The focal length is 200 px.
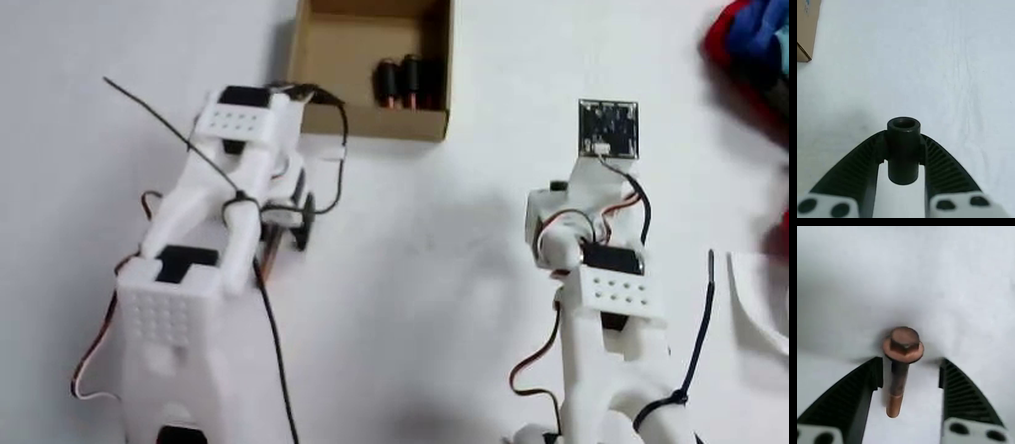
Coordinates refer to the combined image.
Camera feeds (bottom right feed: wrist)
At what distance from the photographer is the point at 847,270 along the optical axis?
102 mm

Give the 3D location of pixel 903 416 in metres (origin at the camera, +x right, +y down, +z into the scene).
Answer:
(-0.002, 0.067, 0.170)

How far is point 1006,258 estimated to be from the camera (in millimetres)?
102

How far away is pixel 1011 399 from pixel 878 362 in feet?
0.352

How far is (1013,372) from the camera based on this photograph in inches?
5.76

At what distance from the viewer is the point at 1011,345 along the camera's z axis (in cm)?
13.3

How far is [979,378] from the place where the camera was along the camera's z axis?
0.486 ft

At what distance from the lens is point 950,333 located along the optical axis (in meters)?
0.126

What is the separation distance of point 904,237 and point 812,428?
0.088 meters

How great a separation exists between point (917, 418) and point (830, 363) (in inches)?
3.40

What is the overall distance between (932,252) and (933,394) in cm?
10.2

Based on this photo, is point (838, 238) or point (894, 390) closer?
point (838, 238)

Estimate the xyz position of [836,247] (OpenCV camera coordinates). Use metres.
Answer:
(-0.033, -0.041, 0.095)

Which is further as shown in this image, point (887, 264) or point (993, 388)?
point (993, 388)

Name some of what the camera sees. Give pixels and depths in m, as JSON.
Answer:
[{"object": "copper flanged hex bolt", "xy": [898, 375], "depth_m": 0.128}]

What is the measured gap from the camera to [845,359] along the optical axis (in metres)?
0.134

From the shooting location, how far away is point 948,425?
7.6 centimetres
